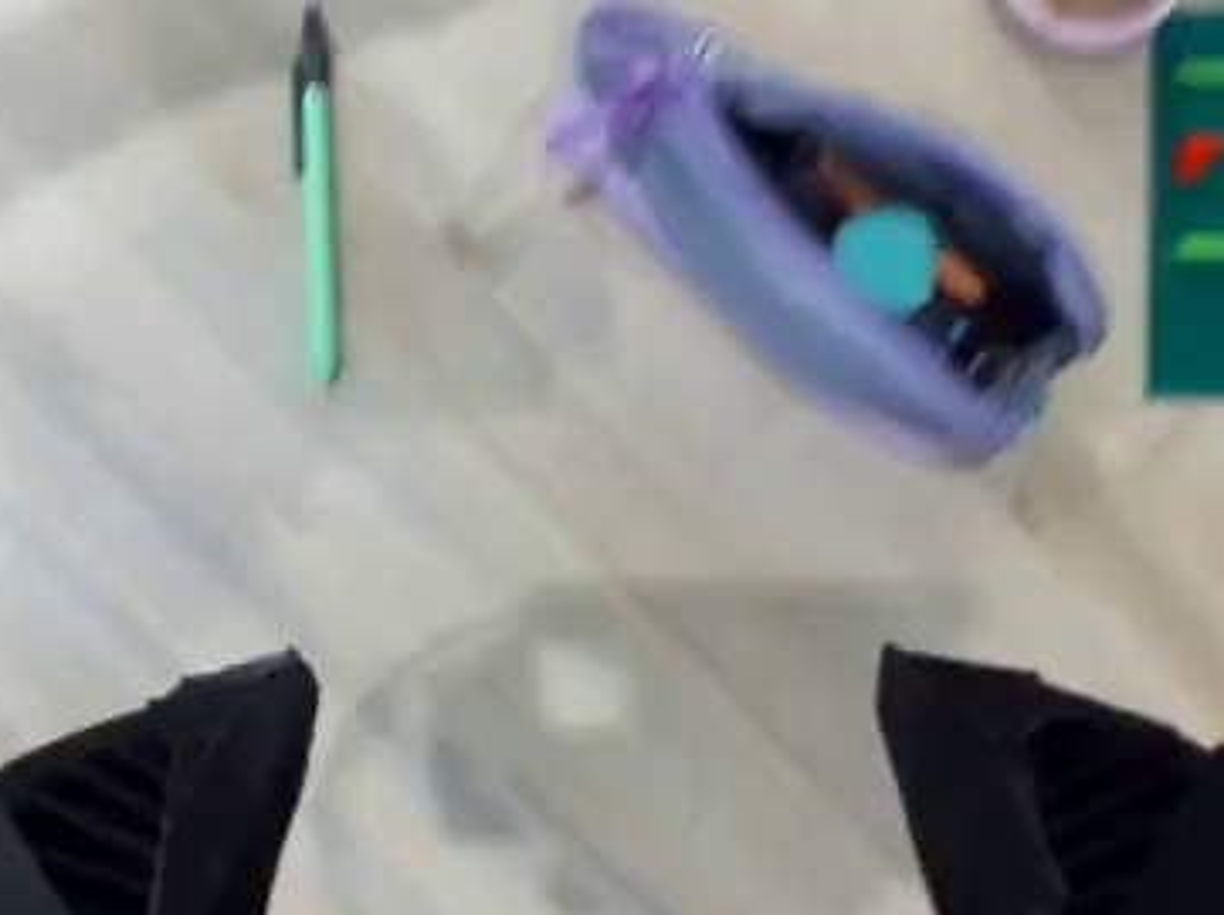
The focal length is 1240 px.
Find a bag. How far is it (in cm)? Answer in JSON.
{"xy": [696, 133], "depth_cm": 40.0}
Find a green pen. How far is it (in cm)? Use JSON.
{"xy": [313, 62], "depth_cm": 48.2}
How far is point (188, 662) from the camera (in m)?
0.498
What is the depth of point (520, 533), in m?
0.501
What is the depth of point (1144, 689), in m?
0.515
